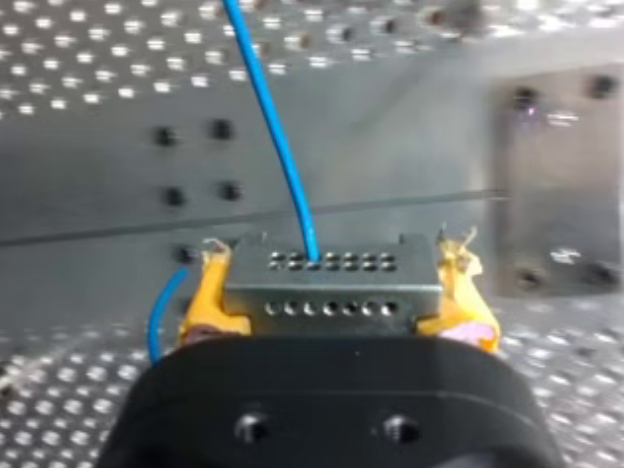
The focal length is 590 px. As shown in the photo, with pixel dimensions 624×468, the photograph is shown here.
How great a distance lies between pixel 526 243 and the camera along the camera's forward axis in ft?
0.877

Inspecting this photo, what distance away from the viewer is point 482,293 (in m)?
0.281

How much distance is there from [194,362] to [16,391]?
1.087ft

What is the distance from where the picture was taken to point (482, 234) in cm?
27.5

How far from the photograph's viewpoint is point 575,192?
0.258m

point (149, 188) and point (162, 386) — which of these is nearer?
point (162, 386)

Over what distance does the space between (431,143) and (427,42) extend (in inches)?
1.75

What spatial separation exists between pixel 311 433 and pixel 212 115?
0.244m

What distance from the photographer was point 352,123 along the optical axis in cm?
27.9

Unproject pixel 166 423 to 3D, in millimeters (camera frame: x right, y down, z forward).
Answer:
(-18, 24, 75)

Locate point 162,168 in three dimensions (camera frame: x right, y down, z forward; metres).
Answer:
(-0.077, -0.034, 0.309)

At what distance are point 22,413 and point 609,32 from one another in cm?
37.6

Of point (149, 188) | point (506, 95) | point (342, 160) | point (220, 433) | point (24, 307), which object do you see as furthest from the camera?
point (24, 307)

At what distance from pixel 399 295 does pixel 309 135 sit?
18.0cm

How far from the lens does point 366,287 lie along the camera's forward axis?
0.117m

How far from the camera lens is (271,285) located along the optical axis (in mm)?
120

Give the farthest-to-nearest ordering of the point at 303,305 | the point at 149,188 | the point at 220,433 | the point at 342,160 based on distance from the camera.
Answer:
1. the point at 149,188
2. the point at 342,160
3. the point at 303,305
4. the point at 220,433

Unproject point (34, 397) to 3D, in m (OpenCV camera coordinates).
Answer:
(-0.166, 0.098, 0.360)

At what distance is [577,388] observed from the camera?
27.8 cm

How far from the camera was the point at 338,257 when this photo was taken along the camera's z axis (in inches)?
4.99

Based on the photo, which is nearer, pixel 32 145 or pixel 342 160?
pixel 342 160

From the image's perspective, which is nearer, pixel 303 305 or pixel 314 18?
pixel 303 305

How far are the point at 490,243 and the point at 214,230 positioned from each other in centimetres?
13.9
